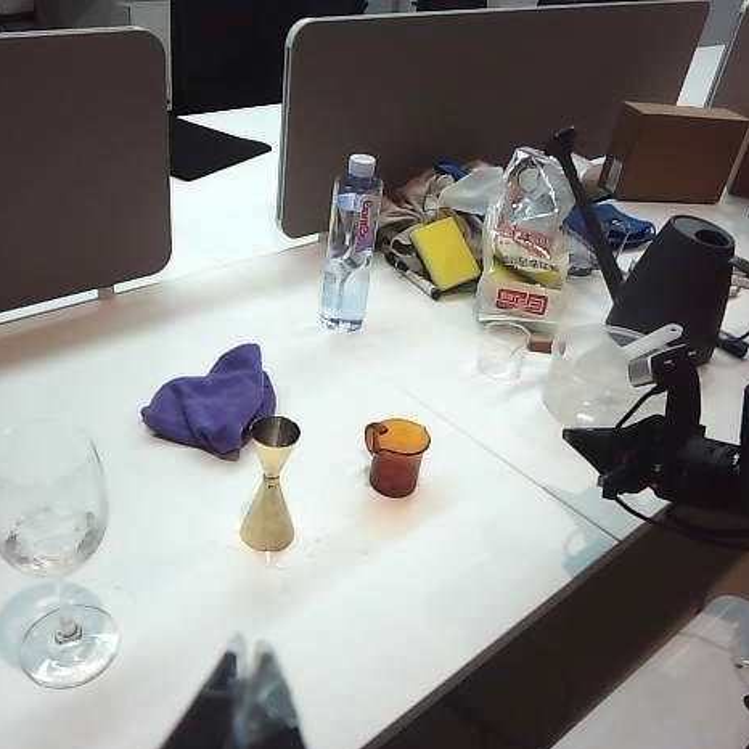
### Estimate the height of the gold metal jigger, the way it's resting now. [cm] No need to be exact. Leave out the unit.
12

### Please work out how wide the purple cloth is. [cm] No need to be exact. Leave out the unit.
13

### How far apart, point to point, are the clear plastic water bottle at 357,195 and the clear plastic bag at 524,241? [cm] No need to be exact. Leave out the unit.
30

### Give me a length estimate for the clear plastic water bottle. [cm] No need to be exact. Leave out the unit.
23

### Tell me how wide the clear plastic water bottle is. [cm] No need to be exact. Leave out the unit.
6

